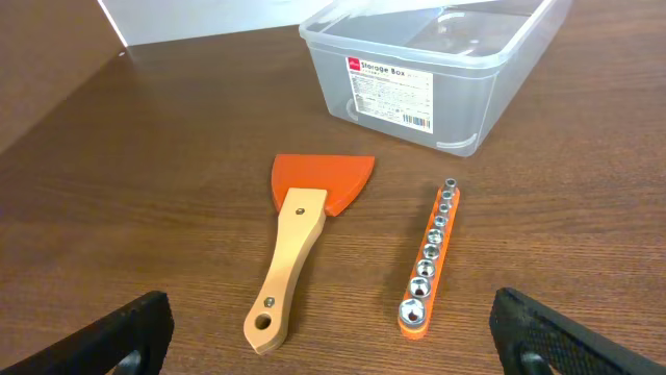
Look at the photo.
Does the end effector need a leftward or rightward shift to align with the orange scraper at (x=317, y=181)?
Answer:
Left
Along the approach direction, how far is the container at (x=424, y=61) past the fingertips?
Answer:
Roughly 18.7 cm
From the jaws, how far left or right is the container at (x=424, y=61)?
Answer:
Right 6.5 cm
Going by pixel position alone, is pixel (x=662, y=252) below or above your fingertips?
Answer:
Above
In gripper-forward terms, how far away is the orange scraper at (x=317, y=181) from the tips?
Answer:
Roughly 19.9 cm
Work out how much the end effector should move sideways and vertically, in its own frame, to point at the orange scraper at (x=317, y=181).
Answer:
Left 1.4 cm / down 5.4 cm
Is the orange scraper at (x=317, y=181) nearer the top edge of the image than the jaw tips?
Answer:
Yes
